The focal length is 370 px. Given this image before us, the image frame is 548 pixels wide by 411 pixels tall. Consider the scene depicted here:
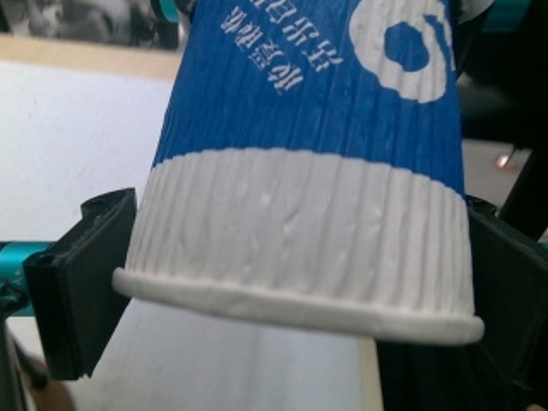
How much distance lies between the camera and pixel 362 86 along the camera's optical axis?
0.221ft

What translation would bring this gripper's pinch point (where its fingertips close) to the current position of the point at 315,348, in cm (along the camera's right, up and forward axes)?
(2.4, -8.3, 12.3)

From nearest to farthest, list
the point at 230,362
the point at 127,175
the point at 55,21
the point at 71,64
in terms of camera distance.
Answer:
the point at 230,362 < the point at 127,175 < the point at 71,64 < the point at 55,21

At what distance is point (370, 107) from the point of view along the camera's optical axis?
0.218ft

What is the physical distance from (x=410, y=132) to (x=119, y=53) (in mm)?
529

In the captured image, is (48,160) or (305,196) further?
(48,160)

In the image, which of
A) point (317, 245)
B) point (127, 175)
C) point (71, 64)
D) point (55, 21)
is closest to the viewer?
point (317, 245)

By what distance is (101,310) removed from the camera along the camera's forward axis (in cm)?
7.5

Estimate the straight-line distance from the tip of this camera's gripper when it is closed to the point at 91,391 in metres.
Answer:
0.169

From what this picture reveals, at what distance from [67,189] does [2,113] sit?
15.3 cm

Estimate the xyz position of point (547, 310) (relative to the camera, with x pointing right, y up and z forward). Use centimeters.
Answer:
(4.8, -1.8, 6.8)

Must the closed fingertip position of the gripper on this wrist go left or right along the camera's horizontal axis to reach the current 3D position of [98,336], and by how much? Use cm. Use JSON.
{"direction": "left", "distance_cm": 3.8}

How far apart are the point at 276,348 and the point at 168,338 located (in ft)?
0.224

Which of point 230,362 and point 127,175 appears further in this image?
point 127,175

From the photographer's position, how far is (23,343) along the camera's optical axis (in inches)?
8.48

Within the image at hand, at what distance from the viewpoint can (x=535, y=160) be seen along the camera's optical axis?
0.398 meters

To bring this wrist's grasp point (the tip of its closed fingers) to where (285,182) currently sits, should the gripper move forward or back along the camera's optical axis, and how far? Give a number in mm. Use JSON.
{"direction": "back", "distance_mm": 52}

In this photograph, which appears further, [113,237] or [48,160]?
[48,160]

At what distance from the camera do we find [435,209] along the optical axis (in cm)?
6.5

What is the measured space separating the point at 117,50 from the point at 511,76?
467 millimetres

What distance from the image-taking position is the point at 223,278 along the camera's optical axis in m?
0.060

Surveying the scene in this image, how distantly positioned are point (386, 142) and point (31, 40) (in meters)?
0.612

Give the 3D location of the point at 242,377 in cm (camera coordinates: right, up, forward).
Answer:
(-1.9, -10.2, 21.9)

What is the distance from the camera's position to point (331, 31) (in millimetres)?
70

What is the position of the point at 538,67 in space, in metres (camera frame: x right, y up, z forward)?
(0.189, 0.099, 0.278)

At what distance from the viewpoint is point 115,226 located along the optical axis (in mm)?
80

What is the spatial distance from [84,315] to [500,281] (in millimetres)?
82
